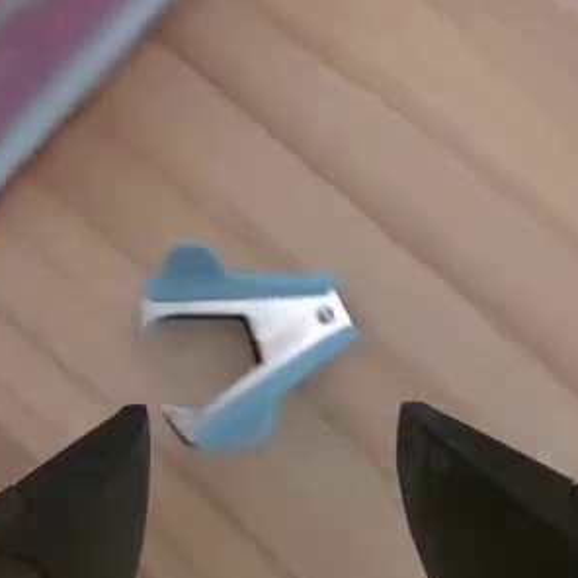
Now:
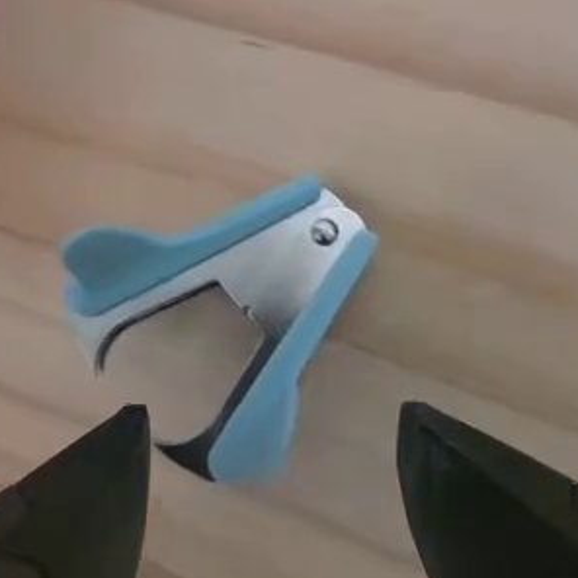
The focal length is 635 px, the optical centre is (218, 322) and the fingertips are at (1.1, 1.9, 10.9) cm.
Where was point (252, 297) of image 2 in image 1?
[264, 336]
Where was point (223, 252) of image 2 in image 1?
[258, 298]
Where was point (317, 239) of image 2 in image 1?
[318, 317]
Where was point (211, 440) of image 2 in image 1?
[202, 418]
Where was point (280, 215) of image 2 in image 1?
[301, 291]
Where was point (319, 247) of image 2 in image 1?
[317, 322]
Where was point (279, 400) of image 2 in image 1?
[259, 408]
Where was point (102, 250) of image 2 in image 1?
[188, 260]
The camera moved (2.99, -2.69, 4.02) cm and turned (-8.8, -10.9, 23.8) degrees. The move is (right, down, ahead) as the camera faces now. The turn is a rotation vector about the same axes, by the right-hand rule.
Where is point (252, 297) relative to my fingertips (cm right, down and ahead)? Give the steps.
In image 1: (264, 336)
Lens distortion: small
With the camera's turn undone = (264, 336) rotated by (8.8, 10.9, -23.8) degrees = (368, 193)
Parallax in x = 368 - 252 = 116 px
Pixels from centre = 368 - 218 = 150 px
Depth = (focal length × move right - pixels from centre × move ahead) / parallax = (635 × 2.99 - 150 × 4.02) / 116 = (1898.65 - 603) / 116 = 1295.65 / 116 = 11.2 cm
Right of the camera = (x - centre x) × depth / focal length = (252 - 218) × 11.2 / 635 = 0.6 cm
Down from the camera = (y - centre y) × depth / focal length = (297 - 322) × 11.2 / 635 = -0.4 cm
From the fingertips = (right, down, depth) - fingertips = (0.6, -0.4, 11.2) - (1.1, 1.9, 10.9) = (-0.5, -2.3, 0.3) cm
Would the fingertips close on that exact spot? no
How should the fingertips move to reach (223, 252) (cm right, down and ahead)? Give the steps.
In image 1: (258, 298)
Lens distortion: small
With the camera's turn undone = (258, 298) rotated by (8.8, 10.9, -23.8) degrees = (346, 159)
Parallax in x = 346 - 223 = 123 px
Pixels from centre = 346 - 218 = 128 px
Depth = (focal length × move right - pixels from centre × move ahead) / parallax = (635 × 2.99 - 128 × 4.02) / 123 = (1898.65 - 514.56) / 123 = 1384.09 / 123 = 11.3 cm
Right of the camera = (x - centre x) × depth / focal length = (223 - 218) × 11.3 / 635 = 0.1 cm
Down from the camera = (y - centre y) × depth / focal length = (252 - 322) × 11.3 / 635 = -1.2 cm
From the fingertips = (right, down, depth) - fingertips = (0.1, -1.2, 11.3) - (1.1, 1.9, 10.9) = (-1.0, -3.1, 0.4) cm
Would the fingertips close on that exact spot? no
